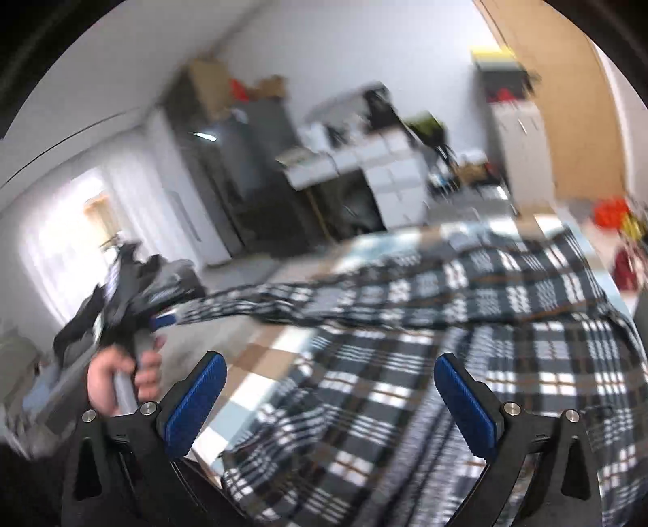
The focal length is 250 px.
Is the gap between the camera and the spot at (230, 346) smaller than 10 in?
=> No
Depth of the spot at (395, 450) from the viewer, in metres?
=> 0.192
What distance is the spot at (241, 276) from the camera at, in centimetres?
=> 224.1
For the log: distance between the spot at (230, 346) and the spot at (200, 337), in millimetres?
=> 75
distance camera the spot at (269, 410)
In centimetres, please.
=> 29.2
